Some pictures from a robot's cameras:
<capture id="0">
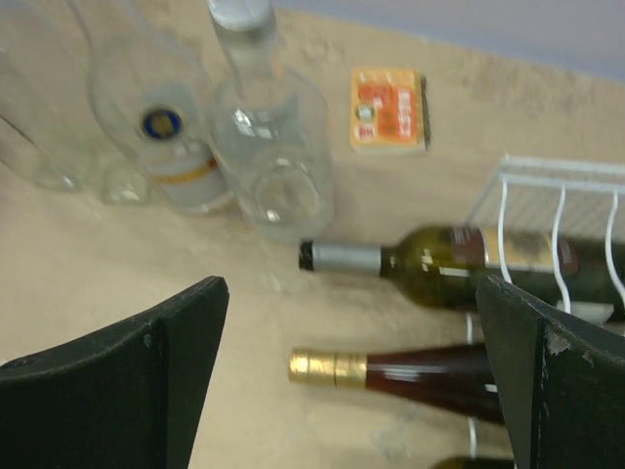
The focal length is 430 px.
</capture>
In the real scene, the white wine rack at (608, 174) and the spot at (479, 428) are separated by 0.228 m, point to point.
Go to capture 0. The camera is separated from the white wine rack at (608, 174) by 0.275 m.
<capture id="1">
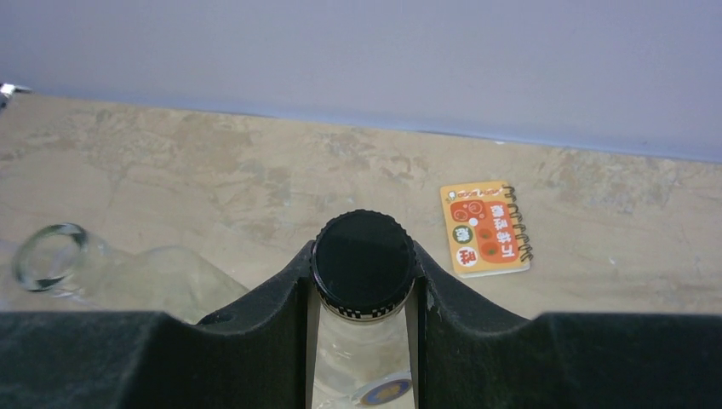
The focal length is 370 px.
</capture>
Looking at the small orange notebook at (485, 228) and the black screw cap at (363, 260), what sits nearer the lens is the black screw cap.
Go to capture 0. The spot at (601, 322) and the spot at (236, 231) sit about 0.335 m from each other.
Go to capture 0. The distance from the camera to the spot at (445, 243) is 0.328 m.
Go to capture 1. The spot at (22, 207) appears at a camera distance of 0.455 m.
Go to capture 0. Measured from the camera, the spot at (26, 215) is 0.451 m away.
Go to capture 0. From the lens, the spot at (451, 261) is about 0.323 m away.
